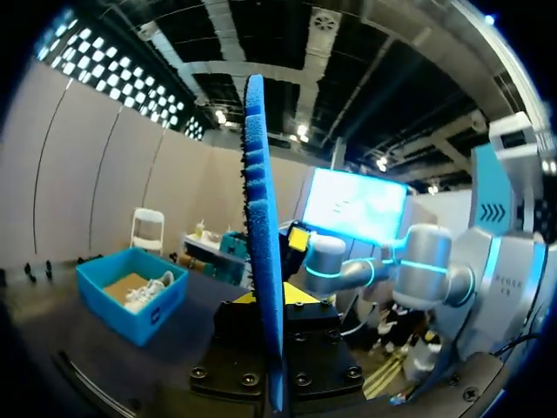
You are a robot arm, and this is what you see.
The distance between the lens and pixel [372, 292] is 170 centimeters.
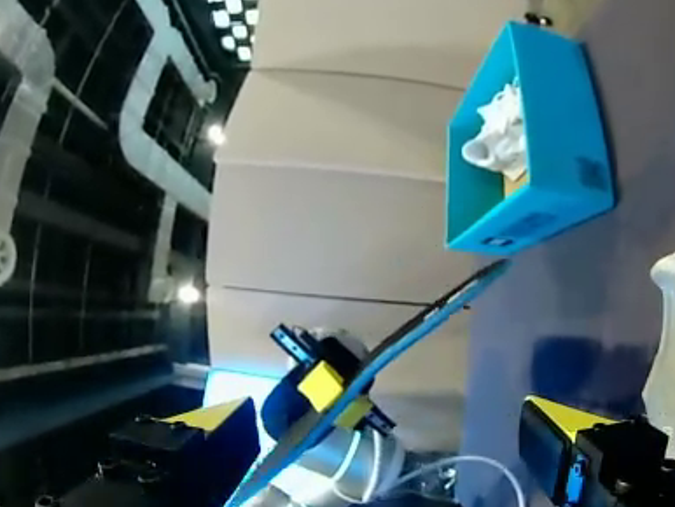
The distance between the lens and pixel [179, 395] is 588 centimeters.
